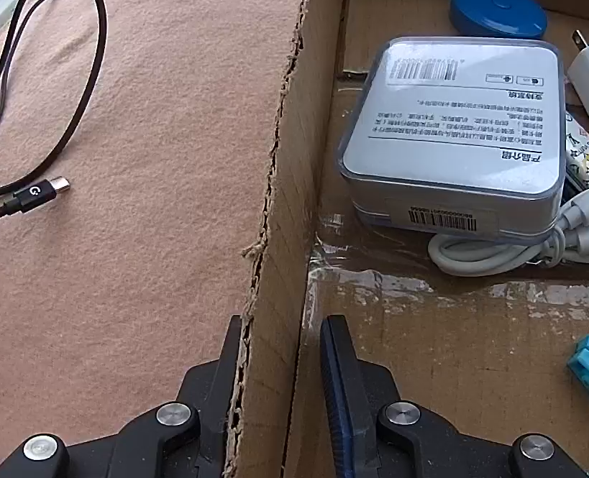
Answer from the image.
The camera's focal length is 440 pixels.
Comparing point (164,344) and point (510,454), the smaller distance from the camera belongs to point (510,454).
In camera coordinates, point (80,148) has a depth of 18 centimeters.
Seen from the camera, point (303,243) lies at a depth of 13 centimeters.
